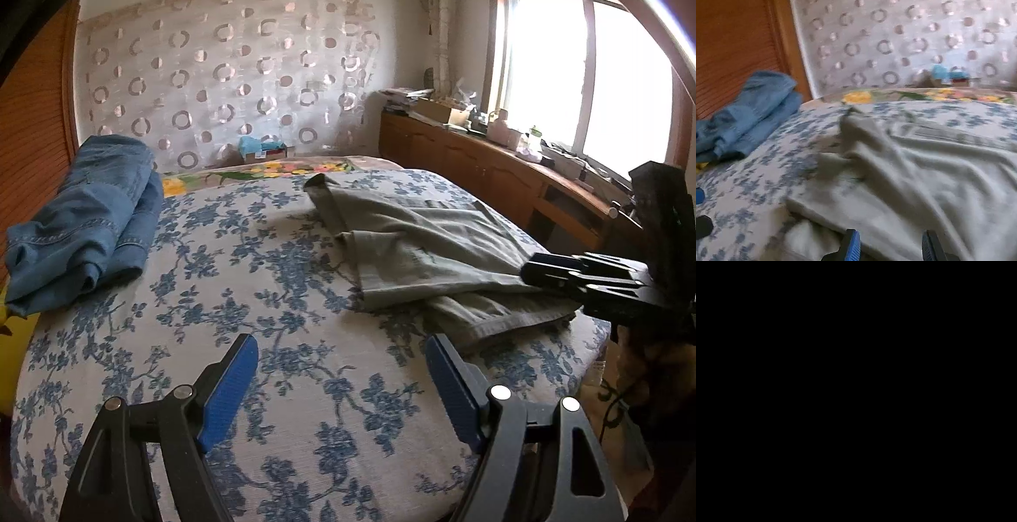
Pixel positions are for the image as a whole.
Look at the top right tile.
Taking depth into account, the grey fabric pants at (928, 180) and the surface at (893, 98) are 1.02 metres apart.
In this image, the depth of the surface at (978, 61) is roughly 1.68 metres.
In this photo, of the surface at (873, 27) and the grey fabric pants at (928, 180), the one closer to the camera is the grey fabric pants at (928, 180).
In camera coordinates, the surface at (893, 51) has a depth of 1.96 metres.
The distance from the camera to the surface at (810, 0) is 1.98 metres.
In camera coordinates, the surface at (992, 80) has a depth of 1.68 metres.
Judging by eye, the surface at (893, 98) is 1.21 metres from the camera.
